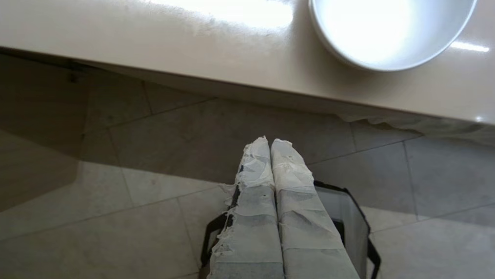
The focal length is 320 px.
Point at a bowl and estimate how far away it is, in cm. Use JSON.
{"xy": [389, 24], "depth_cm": 26.4}
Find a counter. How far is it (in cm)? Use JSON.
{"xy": [126, 24], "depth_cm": 29.0}
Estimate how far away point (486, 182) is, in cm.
121.6
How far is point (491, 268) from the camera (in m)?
1.264
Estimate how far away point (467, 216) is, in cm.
123.4
